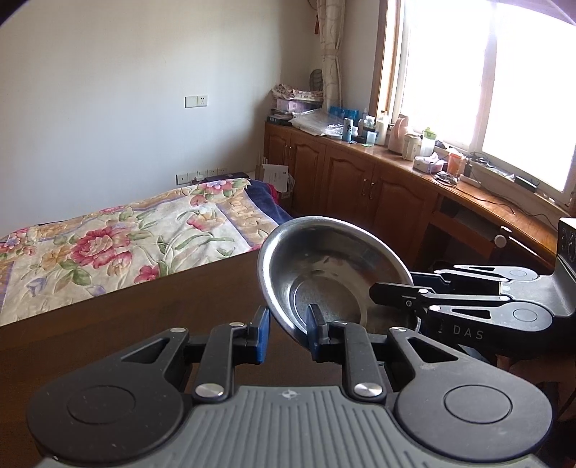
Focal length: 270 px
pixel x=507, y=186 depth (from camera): 40.2 in
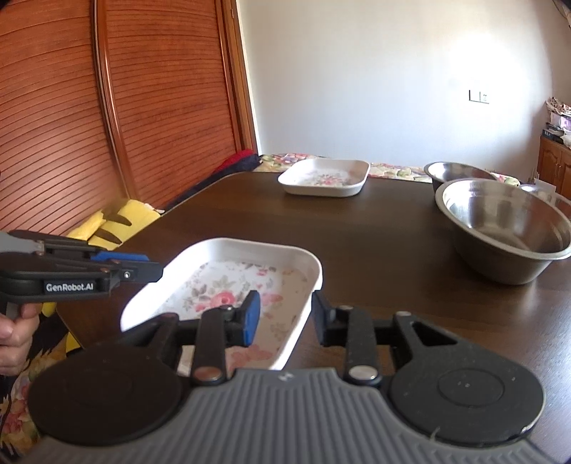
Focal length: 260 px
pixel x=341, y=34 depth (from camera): 61.7 in
